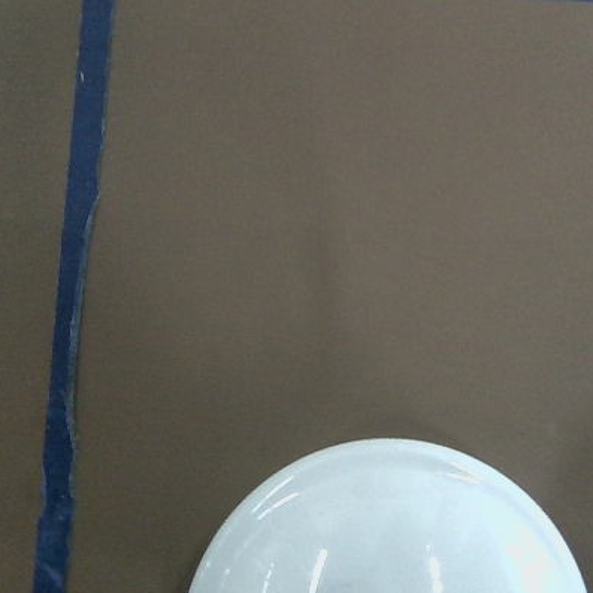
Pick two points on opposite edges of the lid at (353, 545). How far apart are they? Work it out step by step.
Physical size ≈ 9.9 cm
Edge pixels: (209, 545), (566, 545)
Size in the image = 566 - 209 = 357 px
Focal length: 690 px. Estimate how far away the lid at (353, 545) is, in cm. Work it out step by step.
Depth = focal length * physical size / size in the image = 690 * 9.9 / 357 = 19.1 cm
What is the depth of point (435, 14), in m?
0.211
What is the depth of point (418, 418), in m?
0.199
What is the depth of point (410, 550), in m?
0.192
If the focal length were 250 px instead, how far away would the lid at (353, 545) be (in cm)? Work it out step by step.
Depth = focal length * physical size / size in the image = 250 * 9.9 / 357 = 6.9 cm
